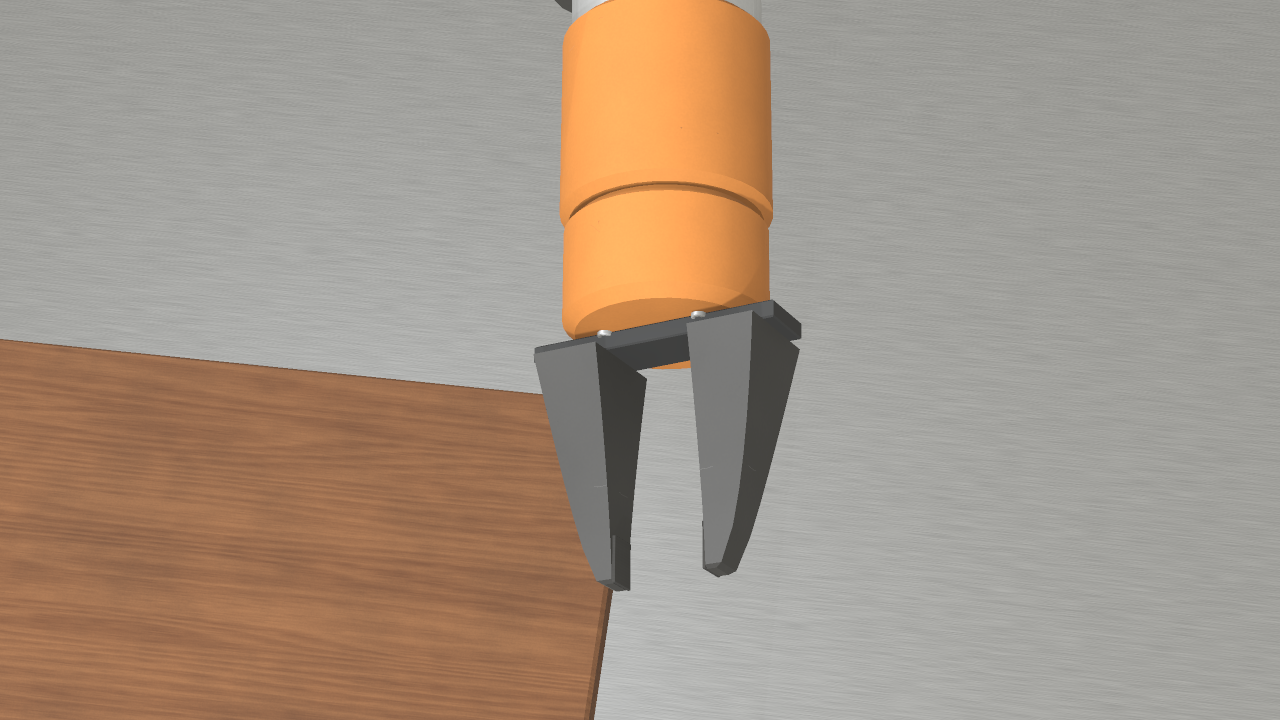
* **depth of the spot at pixel (933,62) (millimeters):** 2091
* **straight-line distance the spot at pixel (626,124) to the spot at pixel (779,402) (millimeters):** 102
* **distance camera to the spot at pixel (779,402) (millimeters):** 794
* **the spot at pixel (1103,624) farther than the spot at pixel (757,86) by (millimeters):** 984
* **depth reading for the spot at pixel (746,191) (millimeters):** 808
* **measured distance the spot at pixel (757,86) to the spot at pixel (728,415) (millimeters):** 119
* **the spot at pixel (728,415) camera range (millimeters):** 777
